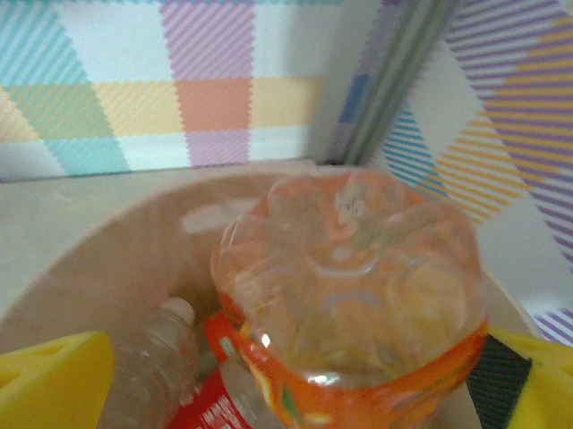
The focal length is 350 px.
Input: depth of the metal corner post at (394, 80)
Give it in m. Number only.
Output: 0.411
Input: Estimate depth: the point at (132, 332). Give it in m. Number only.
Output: 0.220
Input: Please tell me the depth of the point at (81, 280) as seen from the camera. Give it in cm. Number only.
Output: 17.1
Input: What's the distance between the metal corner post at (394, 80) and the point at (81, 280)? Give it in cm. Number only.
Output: 38.3
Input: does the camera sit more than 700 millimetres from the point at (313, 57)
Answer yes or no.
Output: No
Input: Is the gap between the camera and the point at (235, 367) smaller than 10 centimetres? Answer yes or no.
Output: No
